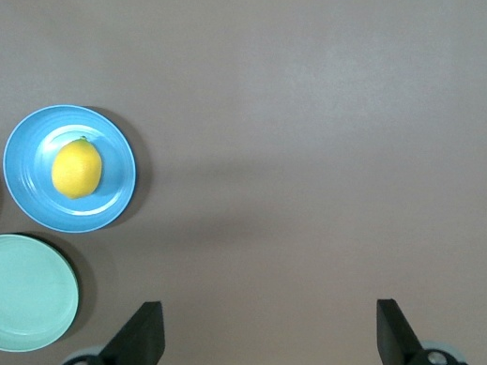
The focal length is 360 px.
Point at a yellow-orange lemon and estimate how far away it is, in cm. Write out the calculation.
Pixel: (76, 168)
Edge pixels: (76, 140), (76, 198)
Apparent span = 198 - 140 = 58 px
Actual span ≈ 8.5 cm
Depth = focal length × actual span / apparent span = 360 × 8.5 / 58 = 52.8 cm
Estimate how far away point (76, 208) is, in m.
0.572
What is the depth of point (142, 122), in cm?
56.6
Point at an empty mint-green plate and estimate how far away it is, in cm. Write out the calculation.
Pixel: (31, 293)
Edge pixels: (36, 239), (36, 349)
Apparent span = 349 - 239 = 110 px
Actual span ≈ 18.2 cm
Depth = focal length × actual span / apparent span = 360 × 18.2 / 110 = 59.6 cm
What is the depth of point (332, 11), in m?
0.551
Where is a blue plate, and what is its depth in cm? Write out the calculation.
Pixel: (31, 180)
Edge pixels: (3, 168), (136, 168)
Apparent span = 136 - 3 = 133 px
Actual span ≈ 20.0 cm
Depth = focal length × actual span / apparent span = 360 × 20.0 / 133 = 54.1 cm
